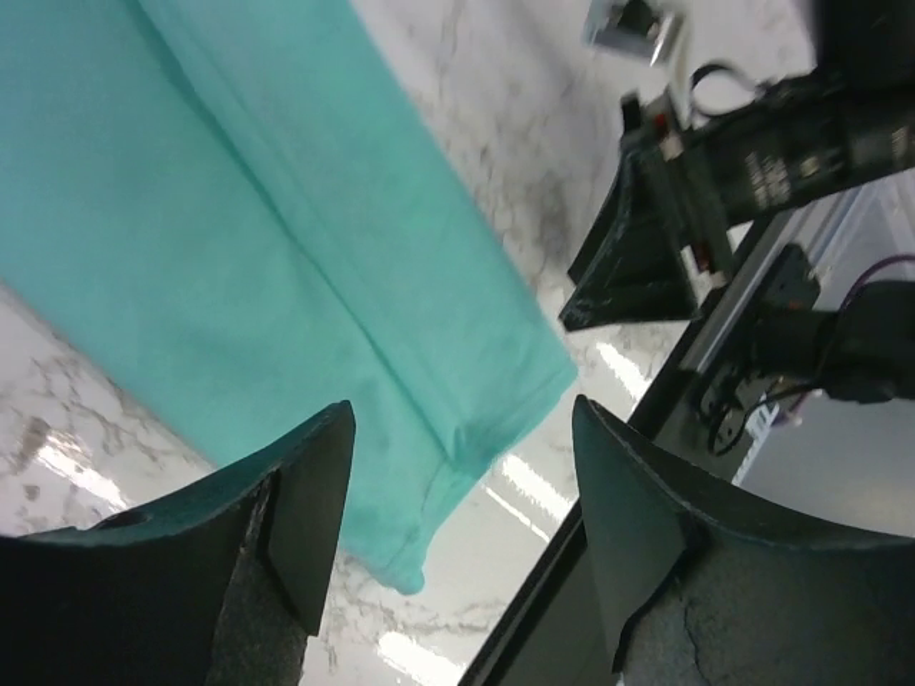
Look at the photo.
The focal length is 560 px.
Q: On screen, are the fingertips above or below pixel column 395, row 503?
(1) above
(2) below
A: (1)
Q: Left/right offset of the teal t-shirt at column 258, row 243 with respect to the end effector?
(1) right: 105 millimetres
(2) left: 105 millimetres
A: (2)
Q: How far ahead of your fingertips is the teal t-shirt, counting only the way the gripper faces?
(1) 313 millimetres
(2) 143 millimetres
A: (2)
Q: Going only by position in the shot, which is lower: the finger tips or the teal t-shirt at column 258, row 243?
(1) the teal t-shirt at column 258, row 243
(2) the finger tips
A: (2)
